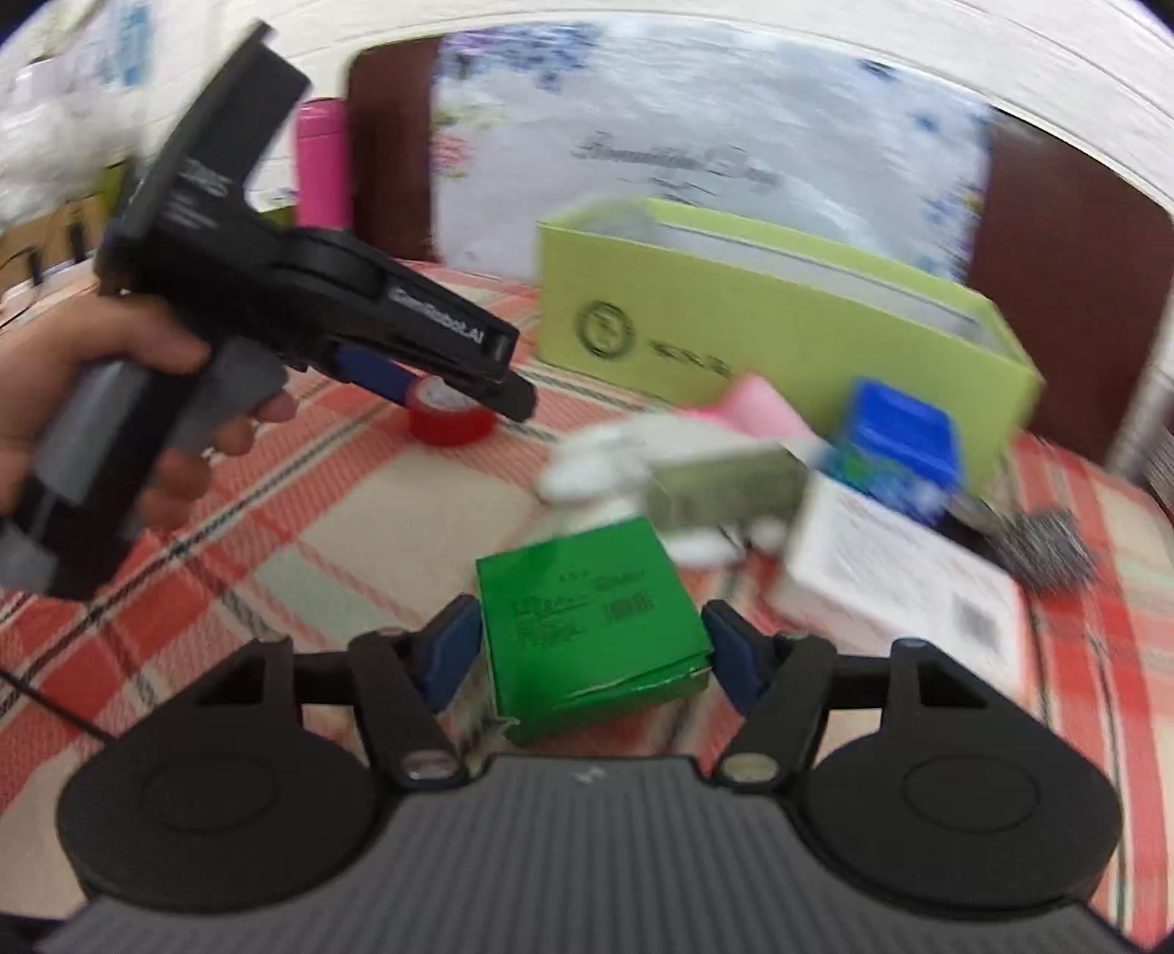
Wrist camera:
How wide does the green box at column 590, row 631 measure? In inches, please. 2.0 in.
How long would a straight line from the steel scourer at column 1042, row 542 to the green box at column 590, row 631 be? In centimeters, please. 22.4 cm.
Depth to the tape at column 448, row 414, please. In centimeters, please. 23.7 cm.
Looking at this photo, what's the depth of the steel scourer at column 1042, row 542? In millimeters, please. 190 mm.
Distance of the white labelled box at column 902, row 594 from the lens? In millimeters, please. 162 mm.
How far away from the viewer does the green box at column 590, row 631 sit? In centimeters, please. 12.3 cm.
